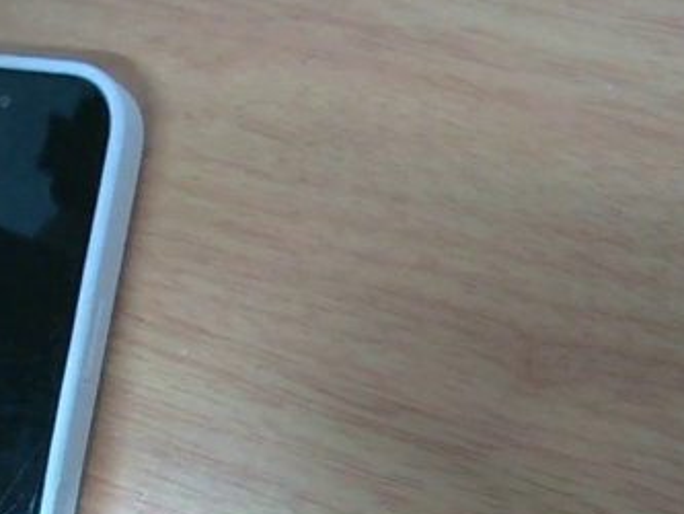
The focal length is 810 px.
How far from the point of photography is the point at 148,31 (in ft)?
0.605

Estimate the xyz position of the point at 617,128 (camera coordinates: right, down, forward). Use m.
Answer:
(0.053, -0.024, 0.161)

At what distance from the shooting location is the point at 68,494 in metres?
0.162

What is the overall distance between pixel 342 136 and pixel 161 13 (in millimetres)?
51

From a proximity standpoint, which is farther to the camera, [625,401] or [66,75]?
[66,75]

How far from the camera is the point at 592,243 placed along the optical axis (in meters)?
0.158

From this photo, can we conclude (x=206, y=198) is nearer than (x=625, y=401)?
No

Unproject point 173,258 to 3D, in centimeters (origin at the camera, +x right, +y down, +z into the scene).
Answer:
(-3.6, 0.0, 17.4)

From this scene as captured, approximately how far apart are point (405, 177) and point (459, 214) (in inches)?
0.52

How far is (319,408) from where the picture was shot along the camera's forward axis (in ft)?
0.532

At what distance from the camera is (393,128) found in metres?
0.170

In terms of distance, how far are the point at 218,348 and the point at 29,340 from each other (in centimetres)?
3.9

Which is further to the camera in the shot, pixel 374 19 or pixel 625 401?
pixel 374 19

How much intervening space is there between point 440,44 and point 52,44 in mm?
89

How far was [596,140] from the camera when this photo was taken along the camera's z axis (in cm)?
16.1

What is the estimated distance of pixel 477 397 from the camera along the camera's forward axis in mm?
157

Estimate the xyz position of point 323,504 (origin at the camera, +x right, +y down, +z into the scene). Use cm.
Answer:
(-0.4, 5.0, 15.9)

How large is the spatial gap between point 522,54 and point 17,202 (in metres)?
0.109

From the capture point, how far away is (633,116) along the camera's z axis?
0.528 ft

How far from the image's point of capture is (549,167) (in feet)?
0.532
